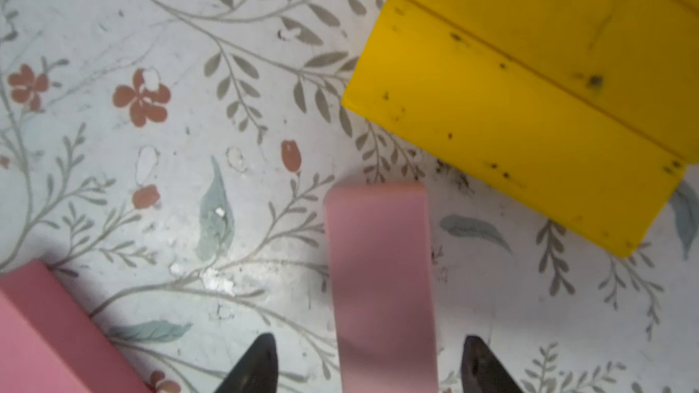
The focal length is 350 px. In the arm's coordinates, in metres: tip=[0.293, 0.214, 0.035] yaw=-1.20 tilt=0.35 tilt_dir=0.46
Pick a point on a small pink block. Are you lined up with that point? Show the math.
Small pink block: at (20, 335)
Spot straight below the gripper: (372, 347)
Offset right in the image: about -0.107 m
Offset up in the image: about -0.001 m
Image right, in the arm's axes = (cos(yaw), sin(yaw)) = (cos(-1.20), sin(-1.20)) = (0.362, -0.932)
Image up, in the arm's axes = (-sin(yaw), cos(yaw)) = (0.932, 0.362)
Move = offset right * image right + offset up * image up = -0.107 * (0.362, -0.932) + (-0.001) * (0.932, 0.362) = (-0.040, 0.099) m
New position = tip + move = (0.293, 0.214) + (-0.040, 0.099) = (0.253, 0.313) m
Distance to move = sqrt((-0.040)^2 + 0.099^2) = 0.107 m
Lined up (within 0.02 m)? 0.107 >= 0.02, so no
